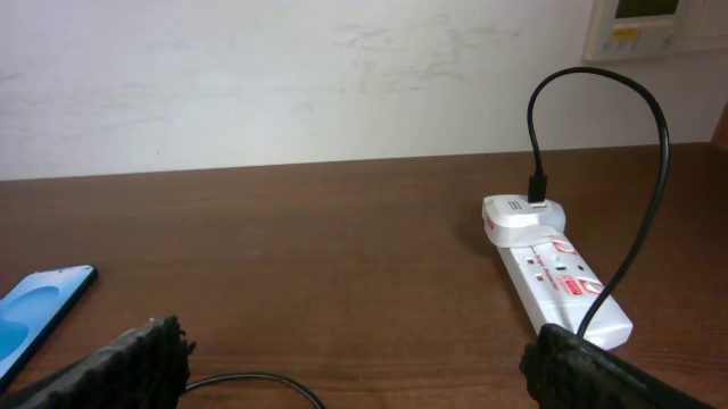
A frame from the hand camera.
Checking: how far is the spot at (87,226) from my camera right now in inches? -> 19.3
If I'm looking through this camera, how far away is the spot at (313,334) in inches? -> 12.3
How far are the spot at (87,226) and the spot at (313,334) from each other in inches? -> 15.0
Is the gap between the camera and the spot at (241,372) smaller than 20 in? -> yes
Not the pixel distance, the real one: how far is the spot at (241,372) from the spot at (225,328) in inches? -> 2.0
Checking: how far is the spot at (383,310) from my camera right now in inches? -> 13.0
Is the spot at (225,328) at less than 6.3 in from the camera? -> no
